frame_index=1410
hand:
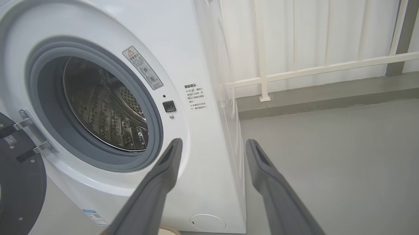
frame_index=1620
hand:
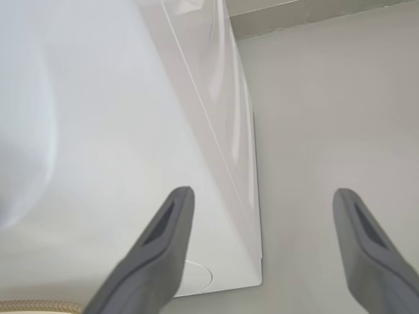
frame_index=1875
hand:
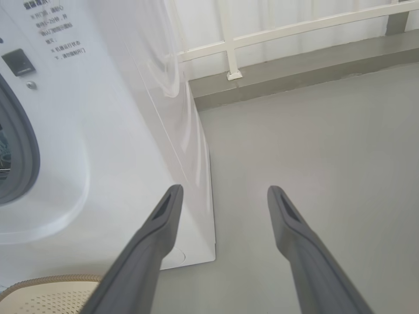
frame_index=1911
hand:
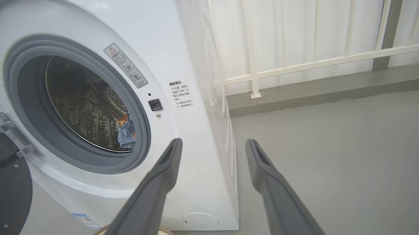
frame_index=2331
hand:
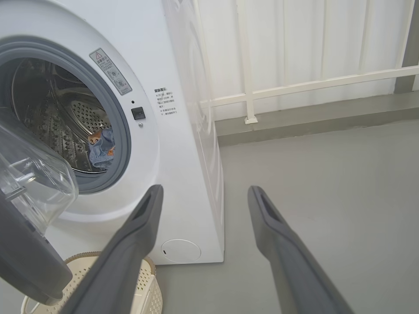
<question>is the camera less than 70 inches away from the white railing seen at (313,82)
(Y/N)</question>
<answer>Y.</answer>
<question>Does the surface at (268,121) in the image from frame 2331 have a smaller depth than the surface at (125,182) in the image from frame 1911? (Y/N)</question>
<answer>N.</answer>
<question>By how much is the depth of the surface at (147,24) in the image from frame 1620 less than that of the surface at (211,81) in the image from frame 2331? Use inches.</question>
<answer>34 inches.</answer>
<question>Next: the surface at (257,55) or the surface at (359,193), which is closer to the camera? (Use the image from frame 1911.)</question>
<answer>The surface at (359,193).</answer>
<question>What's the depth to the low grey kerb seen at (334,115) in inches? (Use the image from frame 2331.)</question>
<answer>41 inches.</answer>
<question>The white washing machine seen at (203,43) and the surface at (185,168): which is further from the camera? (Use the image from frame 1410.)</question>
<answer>The surface at (185,168).</answer>
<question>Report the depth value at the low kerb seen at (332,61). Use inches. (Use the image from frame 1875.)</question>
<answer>34 inches.</answer>
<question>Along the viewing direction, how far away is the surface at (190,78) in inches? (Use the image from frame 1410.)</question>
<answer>10 inches.</answer>
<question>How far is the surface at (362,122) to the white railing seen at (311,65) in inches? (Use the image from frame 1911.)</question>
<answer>16 inches.</answer>
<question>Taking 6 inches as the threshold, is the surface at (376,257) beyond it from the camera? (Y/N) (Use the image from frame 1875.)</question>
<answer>Y.</answer>
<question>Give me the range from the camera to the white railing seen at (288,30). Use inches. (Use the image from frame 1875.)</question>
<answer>33 inches.</answer>
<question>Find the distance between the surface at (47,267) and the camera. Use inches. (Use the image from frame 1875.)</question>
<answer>16 inches.</answer>
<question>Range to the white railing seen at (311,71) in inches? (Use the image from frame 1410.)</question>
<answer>35 inches.</answer>
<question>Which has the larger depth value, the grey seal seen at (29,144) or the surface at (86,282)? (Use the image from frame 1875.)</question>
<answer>The surface at (86,282).</answer>
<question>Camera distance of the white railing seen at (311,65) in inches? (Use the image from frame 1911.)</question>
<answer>36 inches.</answer>
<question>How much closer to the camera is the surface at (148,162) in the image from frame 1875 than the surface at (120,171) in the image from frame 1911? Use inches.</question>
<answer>6 inches.</answer>
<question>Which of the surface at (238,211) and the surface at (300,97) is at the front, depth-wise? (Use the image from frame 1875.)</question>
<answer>The surface at (238,211).</answer>
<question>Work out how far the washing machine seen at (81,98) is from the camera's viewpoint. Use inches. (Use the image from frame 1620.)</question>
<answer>10 inches.</answer>
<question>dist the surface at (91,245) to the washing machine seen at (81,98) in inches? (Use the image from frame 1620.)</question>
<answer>7 inches.</answer>
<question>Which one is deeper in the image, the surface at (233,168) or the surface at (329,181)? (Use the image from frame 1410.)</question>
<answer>The surface at (329,181).</answer>
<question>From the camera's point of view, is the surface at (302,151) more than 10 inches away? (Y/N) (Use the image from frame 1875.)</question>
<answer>Y.</answer>
